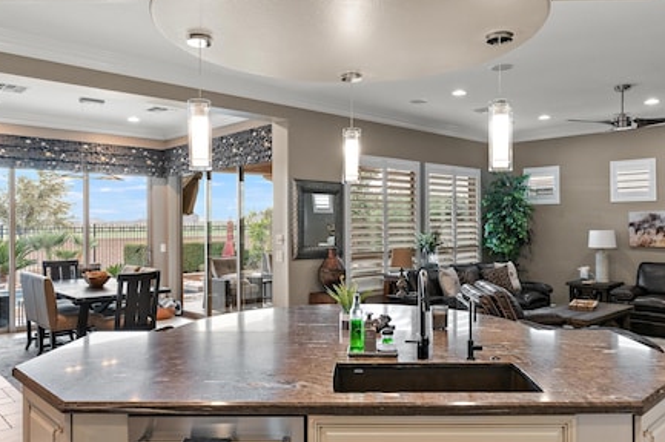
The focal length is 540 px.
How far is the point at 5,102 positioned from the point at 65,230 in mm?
2033

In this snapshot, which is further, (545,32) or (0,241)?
(0,241)

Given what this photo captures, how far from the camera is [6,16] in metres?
3.82

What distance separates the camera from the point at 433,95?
620 centimetres

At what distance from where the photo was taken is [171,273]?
881 cm

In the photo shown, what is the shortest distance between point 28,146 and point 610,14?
23.3 feet

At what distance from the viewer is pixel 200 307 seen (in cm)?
836

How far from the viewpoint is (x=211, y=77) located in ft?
17.1

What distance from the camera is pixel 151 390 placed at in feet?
6.31

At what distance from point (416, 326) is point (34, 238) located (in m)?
6.70

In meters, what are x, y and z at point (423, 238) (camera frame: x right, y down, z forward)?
(1.23, 0.24, 7.32)

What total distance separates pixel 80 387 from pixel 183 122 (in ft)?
20.5

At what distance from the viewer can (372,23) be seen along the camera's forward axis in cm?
213

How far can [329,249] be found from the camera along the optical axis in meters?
6.35

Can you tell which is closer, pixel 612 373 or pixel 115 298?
pixel 612 373

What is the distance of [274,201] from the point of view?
6.09m

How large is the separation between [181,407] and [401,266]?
5.27m

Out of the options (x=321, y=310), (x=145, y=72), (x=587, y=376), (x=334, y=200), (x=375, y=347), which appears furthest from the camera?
(x=334, y=200)

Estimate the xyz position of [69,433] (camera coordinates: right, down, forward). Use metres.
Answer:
(-0.87, 0.71, 1.84)

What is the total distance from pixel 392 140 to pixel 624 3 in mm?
3960

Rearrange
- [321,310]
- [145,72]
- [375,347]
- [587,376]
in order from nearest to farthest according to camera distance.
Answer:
[587,376] < [375,347] < [321,310] < [145,72]

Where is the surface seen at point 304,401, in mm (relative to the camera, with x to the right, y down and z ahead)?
(-90, 595, 1797)

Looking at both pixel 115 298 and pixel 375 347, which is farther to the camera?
pixel 115 298
